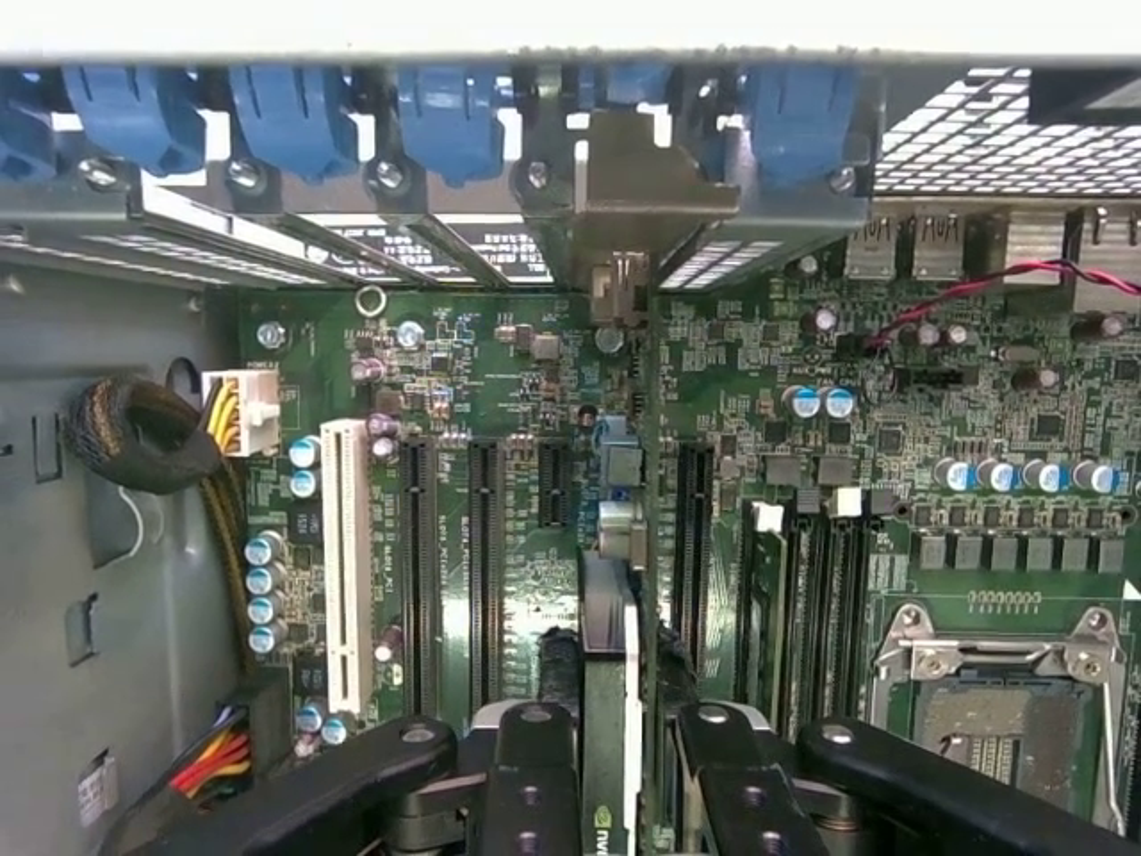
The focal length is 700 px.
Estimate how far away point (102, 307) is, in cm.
16.0
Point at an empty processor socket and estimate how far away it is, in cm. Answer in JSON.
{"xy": [999, 696], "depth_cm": 21.2}
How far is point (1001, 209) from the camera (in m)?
0.170
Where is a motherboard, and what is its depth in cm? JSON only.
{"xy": [533, 537], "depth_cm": 21.2}
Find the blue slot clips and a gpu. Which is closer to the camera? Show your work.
Blue slot clips: pixel (286, 116), depth ≈ 8.2 cm
Gpu: pixel (610, 714), depth ≈ 13.7 cm
Compare the depths: 8.2 < 13.7
Closer: blue slot clips
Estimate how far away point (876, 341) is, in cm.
19.0
